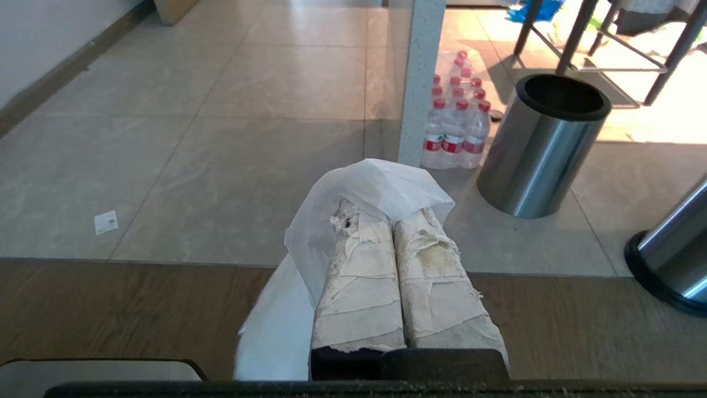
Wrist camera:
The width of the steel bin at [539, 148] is 214 mm.
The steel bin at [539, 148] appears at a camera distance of 848 mm.
